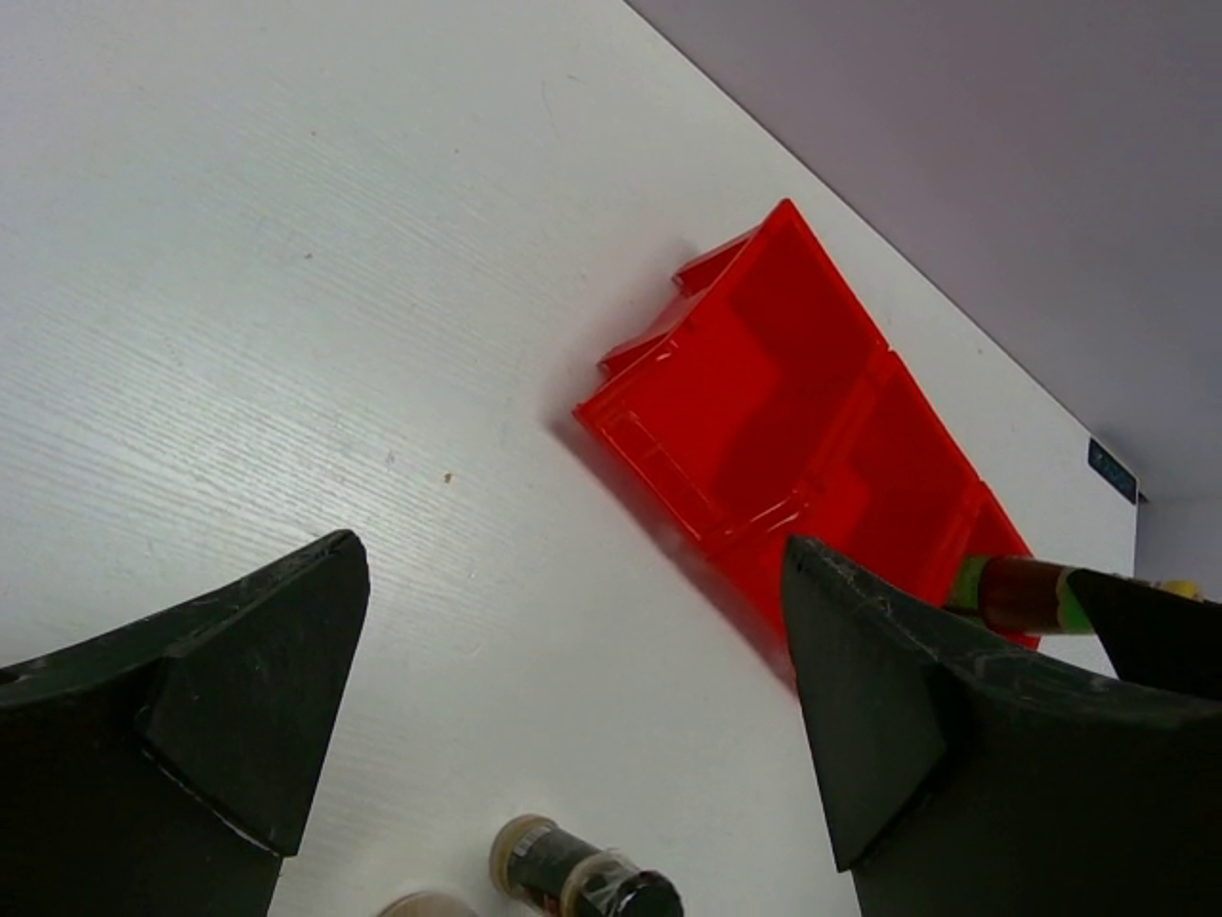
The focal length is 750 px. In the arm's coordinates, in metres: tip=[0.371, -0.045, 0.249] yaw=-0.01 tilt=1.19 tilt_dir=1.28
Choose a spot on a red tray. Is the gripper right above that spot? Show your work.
Red tray: pixel (766, 409)
Going straight down, the gripper lands at: (289, 592)
Error right in the picture ≈ 0.291 m
Error up in the picture ≈ 0.131 m
Picture right, in the arm's axes = (cos(yaw), sin(yaw)) = (cos(-0.01), sin(-0.01)) = (1.000, -0.010)
Picture up, in the arm's axes = (-sin(yaw), cos(yaw)) = (0.010, 1.000)
Move = error right · picture right + error up · picture up = 0.291 · (1.000, -0.010) + 0.131 · (0.010, 1.000) = (0.292, 0.128) m
New position = tip + move = (0.371, -0.045) + (0.292, 0.128) = (0.663, 0.083) m
Length of the move = √(0.292² + 0.128²) = 0.319 m
Lined up (within 0.02 m)? 0.319 ≥ 0.02, so no
